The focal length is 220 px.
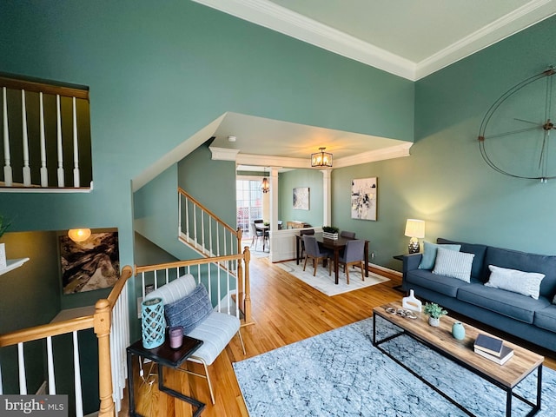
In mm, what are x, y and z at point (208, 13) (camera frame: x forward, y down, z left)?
(2387, -2116, 759)

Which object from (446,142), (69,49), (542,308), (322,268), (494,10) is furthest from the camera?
(322,268)

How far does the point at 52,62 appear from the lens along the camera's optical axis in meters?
1.83

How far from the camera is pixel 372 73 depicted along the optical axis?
3.52 metres

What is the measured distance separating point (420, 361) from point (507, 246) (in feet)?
7.32

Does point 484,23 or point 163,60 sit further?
point 484,23

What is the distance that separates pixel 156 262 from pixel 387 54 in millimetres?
5454

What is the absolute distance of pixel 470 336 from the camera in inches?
76.0

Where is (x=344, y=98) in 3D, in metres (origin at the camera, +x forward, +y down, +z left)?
(3.29, -1.64, -0.99)

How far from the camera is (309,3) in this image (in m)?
2.61

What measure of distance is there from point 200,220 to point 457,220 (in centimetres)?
449

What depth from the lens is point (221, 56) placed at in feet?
8.04

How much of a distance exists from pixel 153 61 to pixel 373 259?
17.3ft

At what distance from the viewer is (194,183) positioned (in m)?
4.27

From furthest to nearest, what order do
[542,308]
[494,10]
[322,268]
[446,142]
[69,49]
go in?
1. [322,268]
2. [446,142]
3. [494,10]
4. [542,308]
5. [69,49]

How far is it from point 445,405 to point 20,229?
370cm

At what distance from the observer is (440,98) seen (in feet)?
12.5

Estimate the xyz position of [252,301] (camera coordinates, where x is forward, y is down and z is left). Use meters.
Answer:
(3.61, 1.53, 0.42)

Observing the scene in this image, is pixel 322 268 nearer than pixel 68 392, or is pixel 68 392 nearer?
pixel 68 392

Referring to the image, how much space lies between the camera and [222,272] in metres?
4.14

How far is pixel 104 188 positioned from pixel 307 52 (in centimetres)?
290

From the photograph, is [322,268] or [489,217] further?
[322,268]

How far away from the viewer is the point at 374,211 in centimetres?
503
